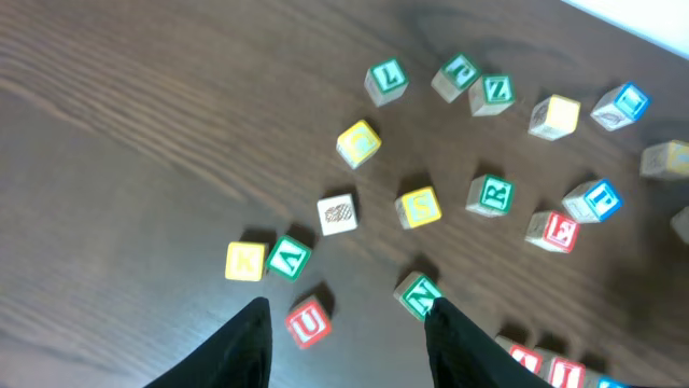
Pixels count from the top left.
1. What's the camera's distance to pixel (136, 319) (centimetres)? Return JSON.
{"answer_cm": 31.3}
2. How far off is pixel (347, 163) from whoever took this picture (centimetres)? Return JSON.
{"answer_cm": 34.7}
3. Say the depth of pixel (43, 227). (Unit: centimetres) Return JSON.
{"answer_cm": 31.8}
4. Estimate the camera's range to pixel (657, 282). (Unit: centimetres) Return JSON.
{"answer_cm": 35.5}
5. Work out how far pixel (578, 33) is from the camera's viewpoint. (Unit: centimetres) Return JSON.
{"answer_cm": 38.6}
6. Depth estimate for pixel (655, 138), please. (Unit: centimetres) Return JSON.
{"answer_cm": 37.6}
